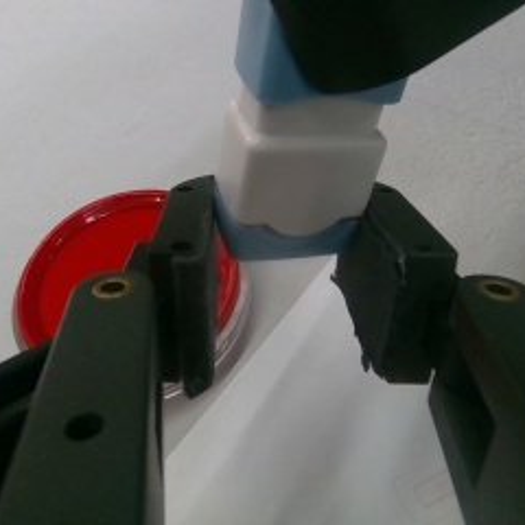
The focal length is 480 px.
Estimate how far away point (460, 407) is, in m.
0.077
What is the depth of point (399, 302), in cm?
8.3
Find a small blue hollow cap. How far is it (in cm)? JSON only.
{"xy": [265, 62], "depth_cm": 7.6}
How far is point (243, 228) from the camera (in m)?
0.098
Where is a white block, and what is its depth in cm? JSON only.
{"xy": [302, 147], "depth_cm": 8.6}
